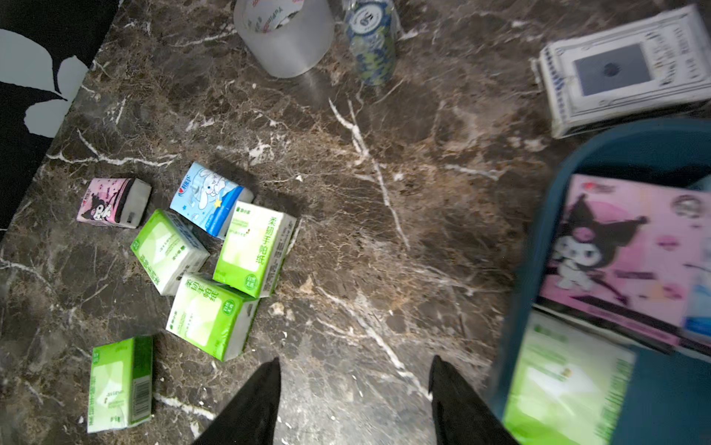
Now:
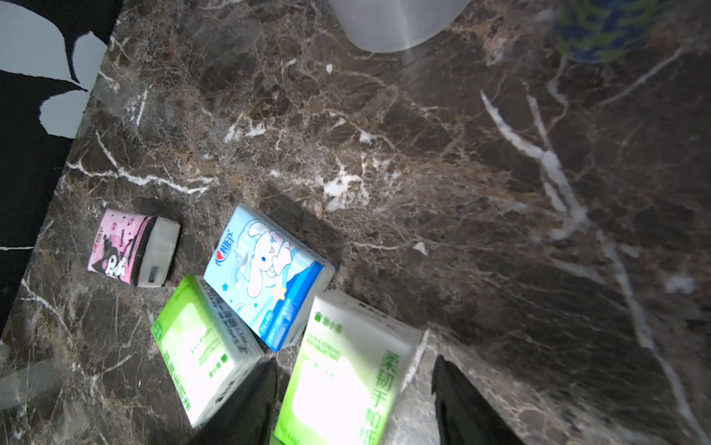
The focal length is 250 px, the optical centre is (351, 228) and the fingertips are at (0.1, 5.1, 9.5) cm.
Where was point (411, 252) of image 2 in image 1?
[294, 181]
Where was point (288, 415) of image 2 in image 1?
[221, 262]
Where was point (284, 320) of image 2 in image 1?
[220, 217]
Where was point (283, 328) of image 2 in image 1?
[219, 222]
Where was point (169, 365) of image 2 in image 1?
[144, 262]
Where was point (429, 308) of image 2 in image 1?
[302, 208]
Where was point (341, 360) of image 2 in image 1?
[248, 226]
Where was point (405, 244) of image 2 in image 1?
[292, 177]
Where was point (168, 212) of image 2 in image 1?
[142, 179]
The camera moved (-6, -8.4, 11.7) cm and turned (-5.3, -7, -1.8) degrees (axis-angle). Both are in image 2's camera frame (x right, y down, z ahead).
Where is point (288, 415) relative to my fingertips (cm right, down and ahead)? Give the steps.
Same point in image 1: (221, 262)
Lens distortion: small
Without the rotation = (221, 262) rotated by (5.3, 7, 1.8) degrees = (258, 234)
Shift in y = 234 - 415 = -181 px
Pixels from centre = 234 - 228 = 6 px
Depth = (focal length * move down - pixels from centre * move ahead) / shift = (250 * (-8.4) - 6 * 11.7) / (-181) = (-2100 - 70.2) / (-181) = -2170.2 / (-181) = 12.0 cm
Right of the camera ~ -3.0 cm
Down from the camera ~ 8.4 cm
From the fingertips = (right, down, depth) - fingertips = (-3.0, 8.4, 12.0) - (0.1, 5.1, 9.5) = (-3.1, 3.3, 2.5) cm
Would closing now pinch that exact spot? no
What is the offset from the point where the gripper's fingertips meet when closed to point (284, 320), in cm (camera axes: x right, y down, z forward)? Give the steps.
Same point in image 1: (220, 217)
Lens distortion: small
Without the rotation = (220, 217) rotated by (5.3, 7, 1.8) degrees = (257, 191)
Shift in y = 191 - 320 = -129 px
Pixels from centre = 191 - 228 = -37 px
Depth = (focal length * move down - pixels from centre * move ahead) / shift = (250 * (-8.4) - (-37) * 11.7) / (-129) = (-2100 - (-432.9)) / (-129) = -1667.1 / (-129) = 12.9 cm
Right of the camera ~ -3.5 cm
Down from the camera ~ 4.4 cm
From the fingertips = (right, down, depth) - fingertips = (-3.5, 4.4, 12.9) - (0.1, 5.1, 9.5) = (-3.6, -0.7, 3.4) cm
Would closing now pinch that exact spot? no
